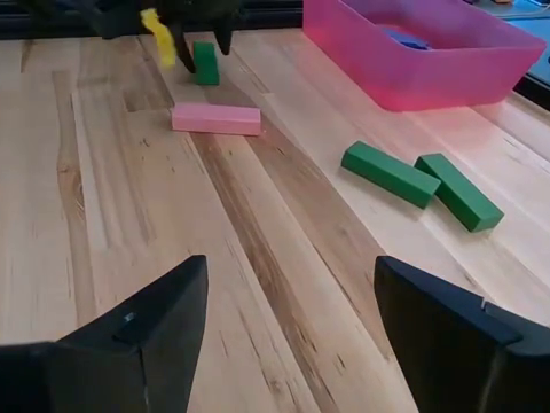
How far into the scene is pixel (275, 75), counting from the camera?
A. 0.417 m B. 0.287 m

A

Checking: how far is pixel (422, 375) from my camera right now?
A. 0.083 m B. 0.149 m C. 0.046 m D. 0.267 m

A

Please tell me the depth of pixel (32, 47) as seen from the camera.
A. 0.397 m B. 0.643 m

A

Which is the far one, pixel (442, 34) or pixel (499, 197)?
A. pixel (442, 34) B. pixel (499, 197)

A

Please tell me the depth of pixel (403, 188) as seen from the camera.
A. 0.535 m B. 0.285 m

B

What's the distance from my viewpoint to pixel (17, 131)?
A. 0.146 m B. 1.144 m C. 0.289 m D. 0.575 m

C

Taking depth into account, what's the distance between pixel (275, 75) and pixel (422, 375)?
A. 0.224 m B. 0.077 m C. 0.131 m D. 0.383 m

D

